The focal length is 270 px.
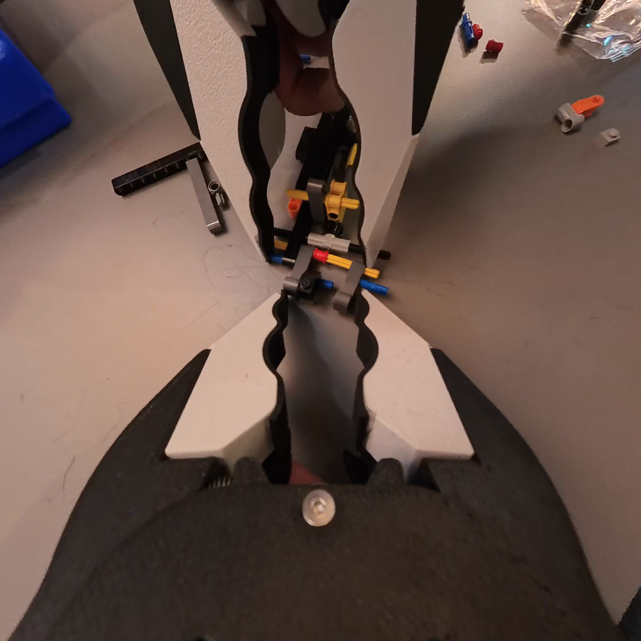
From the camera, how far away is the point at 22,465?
144mm

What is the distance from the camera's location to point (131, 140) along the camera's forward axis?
0.619 ft

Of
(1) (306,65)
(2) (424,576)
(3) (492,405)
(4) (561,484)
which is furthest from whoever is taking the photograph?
(1) (306,65)

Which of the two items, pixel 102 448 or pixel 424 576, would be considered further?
pixel 102 448

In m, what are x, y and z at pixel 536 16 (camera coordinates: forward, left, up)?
(0.191, -0.154, 0.216)

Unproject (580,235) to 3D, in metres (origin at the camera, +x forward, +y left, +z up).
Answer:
(0.154, -0.149, 0.049)

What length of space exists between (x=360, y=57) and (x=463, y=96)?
0.474 feet

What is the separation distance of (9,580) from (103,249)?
0.18m

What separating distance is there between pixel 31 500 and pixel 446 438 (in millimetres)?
206

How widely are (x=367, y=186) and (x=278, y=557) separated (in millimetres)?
117

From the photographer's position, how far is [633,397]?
134mm

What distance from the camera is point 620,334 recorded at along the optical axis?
0.462 feet

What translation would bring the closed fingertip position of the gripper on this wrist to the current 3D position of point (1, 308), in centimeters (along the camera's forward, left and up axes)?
(1.4, 19.6, -0.8)

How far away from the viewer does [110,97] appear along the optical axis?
0.20 m

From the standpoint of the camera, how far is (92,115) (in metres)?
0.20

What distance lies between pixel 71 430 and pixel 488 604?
194mm

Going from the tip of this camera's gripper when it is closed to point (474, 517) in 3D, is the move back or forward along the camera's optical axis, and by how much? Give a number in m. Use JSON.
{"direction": "back", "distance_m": 0.104}

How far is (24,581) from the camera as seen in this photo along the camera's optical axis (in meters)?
0.13

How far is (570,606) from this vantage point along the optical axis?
4.1cm

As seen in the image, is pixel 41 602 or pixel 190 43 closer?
pixel 41 602

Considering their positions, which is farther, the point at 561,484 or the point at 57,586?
the point at 561,484

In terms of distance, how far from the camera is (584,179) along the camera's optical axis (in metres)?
0.16

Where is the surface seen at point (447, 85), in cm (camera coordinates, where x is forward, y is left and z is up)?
(18.3, -8.7, 16.0)

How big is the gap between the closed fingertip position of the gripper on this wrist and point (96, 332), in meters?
0.13

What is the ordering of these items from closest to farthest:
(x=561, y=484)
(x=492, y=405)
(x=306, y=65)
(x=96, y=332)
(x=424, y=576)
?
1. (x=424, y=576)
2. (x=492, y=405)
3. (x=561, y=484)
4. (x=96, y=332)
5. (x=306, y=65)

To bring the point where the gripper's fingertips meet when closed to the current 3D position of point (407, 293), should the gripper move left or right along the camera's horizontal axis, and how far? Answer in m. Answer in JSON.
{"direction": "right", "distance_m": 0.049}

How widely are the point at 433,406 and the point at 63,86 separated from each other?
1.075 ft
